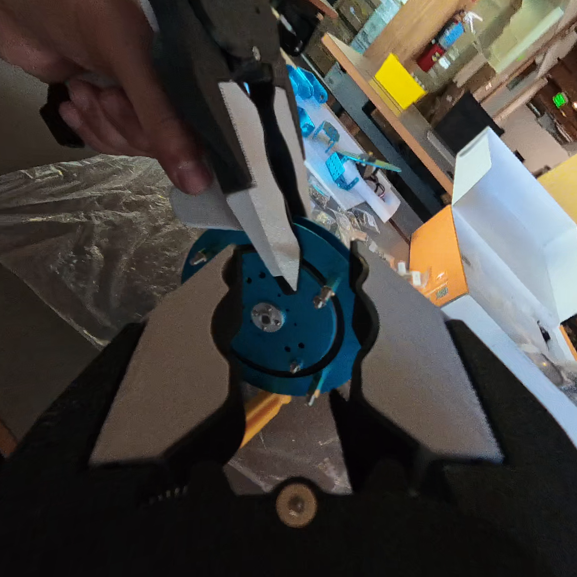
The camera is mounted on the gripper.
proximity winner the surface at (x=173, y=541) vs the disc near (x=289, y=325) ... The surface at (x=173, y=541).
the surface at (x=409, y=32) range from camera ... 2258 millimeters.
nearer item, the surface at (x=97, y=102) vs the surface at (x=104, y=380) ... The surface at (x=104, y=380).
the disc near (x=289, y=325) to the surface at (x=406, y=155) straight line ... 1434 millimeters.
